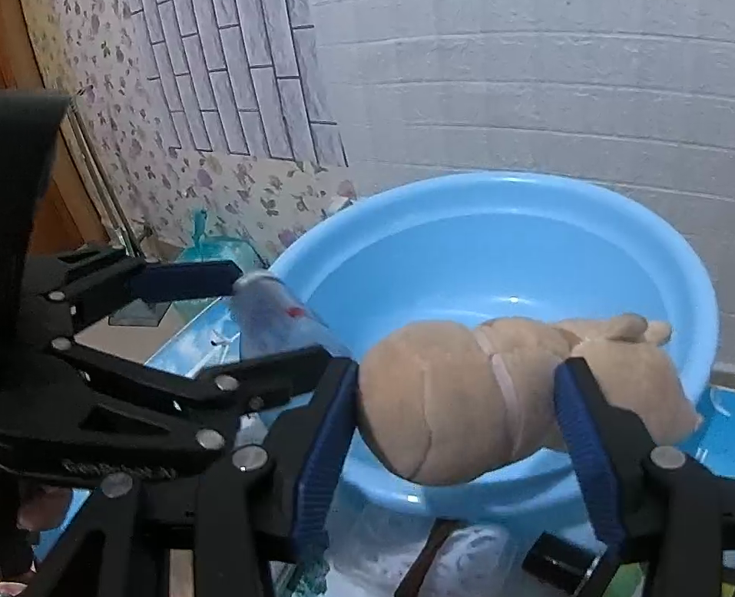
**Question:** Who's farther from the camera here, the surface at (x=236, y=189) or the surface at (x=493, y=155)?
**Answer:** surface at (x=236, y=189)

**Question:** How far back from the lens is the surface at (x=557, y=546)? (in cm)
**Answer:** 18.9

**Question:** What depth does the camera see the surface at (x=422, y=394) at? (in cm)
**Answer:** 10.1

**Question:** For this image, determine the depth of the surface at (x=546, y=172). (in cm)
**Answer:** 66.9

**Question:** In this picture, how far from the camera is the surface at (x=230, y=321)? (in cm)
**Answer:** 42.8

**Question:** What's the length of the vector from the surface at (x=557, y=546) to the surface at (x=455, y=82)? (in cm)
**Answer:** 64.9

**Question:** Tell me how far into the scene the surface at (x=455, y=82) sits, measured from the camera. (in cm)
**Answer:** 65.5

